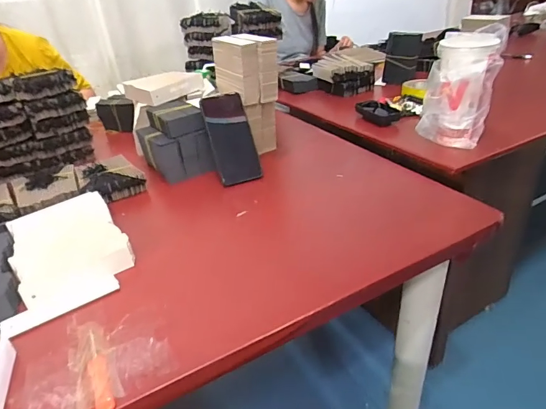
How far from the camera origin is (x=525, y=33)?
1.436 m

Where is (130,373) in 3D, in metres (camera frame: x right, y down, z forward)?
(-0.136, 0.162, 0.384)

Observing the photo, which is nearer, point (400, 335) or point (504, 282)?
point (400, 335)

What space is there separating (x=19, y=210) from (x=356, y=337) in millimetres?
1016

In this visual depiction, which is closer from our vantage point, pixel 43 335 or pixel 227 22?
pixel 43 335

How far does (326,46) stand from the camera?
1873 mm

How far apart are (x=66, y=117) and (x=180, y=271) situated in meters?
0.456

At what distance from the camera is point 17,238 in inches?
21.92

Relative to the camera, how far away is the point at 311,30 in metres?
1.736

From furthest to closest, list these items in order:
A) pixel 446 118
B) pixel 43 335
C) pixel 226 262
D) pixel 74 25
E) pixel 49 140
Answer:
pixel 74 25
pixel 49 140
pixel 446 118
pixel 226 262
pixel 43 335

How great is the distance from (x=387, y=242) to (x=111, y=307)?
14.49 inches

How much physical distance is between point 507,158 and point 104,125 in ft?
3.549

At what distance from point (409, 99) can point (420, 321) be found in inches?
18.56

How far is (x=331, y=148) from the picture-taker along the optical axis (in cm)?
89.6

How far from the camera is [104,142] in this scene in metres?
1.020

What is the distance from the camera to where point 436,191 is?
0.674 metres

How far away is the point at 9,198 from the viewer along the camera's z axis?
2.164 feet

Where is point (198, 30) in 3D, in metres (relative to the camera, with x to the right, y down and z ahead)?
(-0.199, -0.462, 1.065)

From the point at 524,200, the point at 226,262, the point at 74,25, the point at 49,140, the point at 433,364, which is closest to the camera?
the point at 226,262

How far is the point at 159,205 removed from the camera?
0.724 meters

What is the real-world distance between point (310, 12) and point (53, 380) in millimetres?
1750

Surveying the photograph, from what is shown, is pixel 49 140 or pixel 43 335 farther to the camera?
pixel 49 140

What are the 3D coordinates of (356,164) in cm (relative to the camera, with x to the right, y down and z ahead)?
(17.4, -8.4, 84.2)
